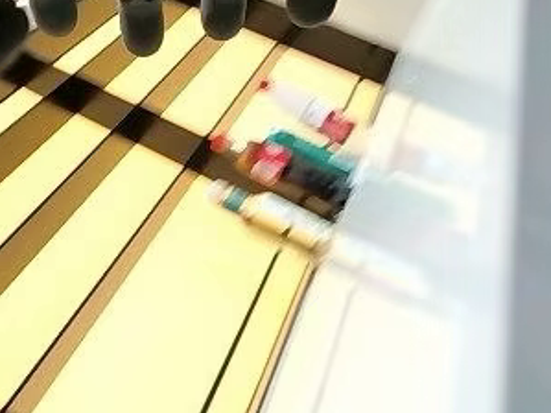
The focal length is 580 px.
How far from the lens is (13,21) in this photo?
0.06 metres

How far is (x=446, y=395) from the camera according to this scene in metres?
0.21

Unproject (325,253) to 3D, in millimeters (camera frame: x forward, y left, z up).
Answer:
(1008, -78, -77)

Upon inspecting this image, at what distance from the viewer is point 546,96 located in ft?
1.01

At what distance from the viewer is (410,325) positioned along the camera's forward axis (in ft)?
0.99

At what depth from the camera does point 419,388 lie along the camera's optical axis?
0.24m

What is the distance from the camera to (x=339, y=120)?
118.8 cm

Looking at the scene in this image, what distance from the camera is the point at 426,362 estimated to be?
249mm

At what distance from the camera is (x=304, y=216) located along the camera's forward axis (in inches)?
40.82

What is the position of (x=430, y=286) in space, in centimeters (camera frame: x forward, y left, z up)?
(29.6, -7.0, -3.7)

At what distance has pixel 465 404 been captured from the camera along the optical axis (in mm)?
191
